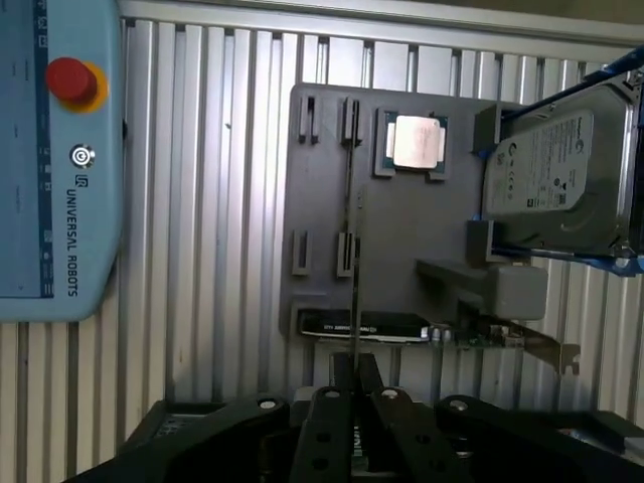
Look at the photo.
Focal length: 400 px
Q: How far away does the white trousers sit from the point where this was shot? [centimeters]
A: I'd need a view that shows the white trousers, and this one doesn't.
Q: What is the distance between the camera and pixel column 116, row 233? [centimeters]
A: The camera is 29.6 cm from pixel column 116, row 233.
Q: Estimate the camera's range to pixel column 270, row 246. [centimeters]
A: It's 34.3 cm away.
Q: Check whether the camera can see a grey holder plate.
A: Yes.
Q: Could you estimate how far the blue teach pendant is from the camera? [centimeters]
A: Close to 28.4 cm.
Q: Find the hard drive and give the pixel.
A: column 548, row 171
